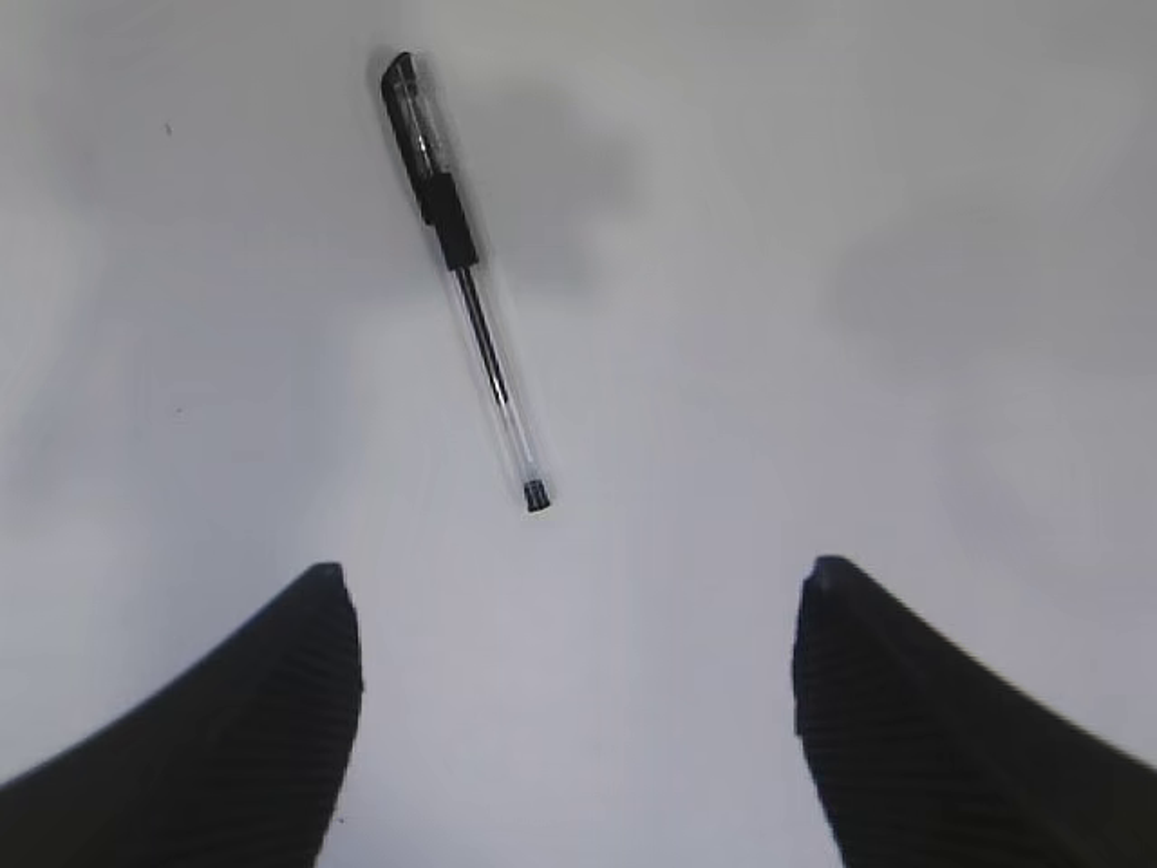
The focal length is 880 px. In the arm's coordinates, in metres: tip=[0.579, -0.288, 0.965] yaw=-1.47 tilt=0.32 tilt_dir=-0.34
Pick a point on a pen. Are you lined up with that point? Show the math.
Pen: pixel (467, 277)
Where the gripper would land: (489, 406)
Offset right in the picture ≈ -0.007 m
Offset up in the picture ≈ 0.042 m
Picture right, in the arm's axes = (cos(yaw), sin(yaw)) = (cos(-1.47), sin(-1.47)) = (0.101, -0.995)
Picture up, in the arm's axes = (-sin(yaw), cos(yaw)) = (0.995, 0.101)
Move = offset right * picture right + offset up * picture up = -0.007 * (0.101, -0.995) + 0.042 * (0.995, 0.101) = (0.041, 0.011) m
New position = tip + move = (0.579, -0.288) + (0.041, 0.011) = (0.620, -0.277) m
Distance to move = sqrt(0.041^2 + 0.011^2) = 0.042 m
Lined up (within 0.02 m)? 0.042 >= 0.02, so no
